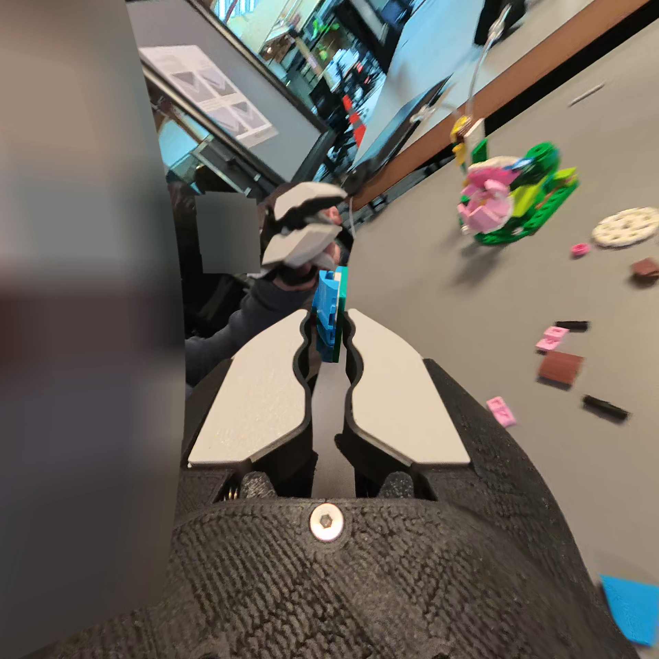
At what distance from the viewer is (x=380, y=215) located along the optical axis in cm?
44.7

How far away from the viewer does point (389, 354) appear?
9.7cm

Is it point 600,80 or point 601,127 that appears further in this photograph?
point 600,80

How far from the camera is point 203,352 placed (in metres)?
0.419

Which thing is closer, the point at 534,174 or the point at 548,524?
the point at 548,524

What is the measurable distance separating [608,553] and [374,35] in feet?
4.488

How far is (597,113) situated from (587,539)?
335 millimetres

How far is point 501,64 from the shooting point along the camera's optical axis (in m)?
0.329

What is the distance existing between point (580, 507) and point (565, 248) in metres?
0.163

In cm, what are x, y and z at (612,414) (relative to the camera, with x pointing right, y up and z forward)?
(13.3, -4.0, 13.0)

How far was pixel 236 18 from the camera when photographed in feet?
15.459

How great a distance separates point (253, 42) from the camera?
4.602 m

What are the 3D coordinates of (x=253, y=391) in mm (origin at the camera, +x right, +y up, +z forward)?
(-23, -18, 82)

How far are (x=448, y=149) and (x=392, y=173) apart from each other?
0.081 m

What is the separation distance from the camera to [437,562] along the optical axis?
0.045 meters

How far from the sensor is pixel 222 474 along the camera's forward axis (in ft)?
0.201

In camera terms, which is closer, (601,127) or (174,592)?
(174,592)

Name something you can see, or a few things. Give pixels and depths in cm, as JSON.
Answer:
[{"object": "white round plate", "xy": [626, 226], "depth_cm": 17.2}, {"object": "grey table", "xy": [445, 356], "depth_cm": 21.2}, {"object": "flower build", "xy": [499, 199], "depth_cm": 19.7}]
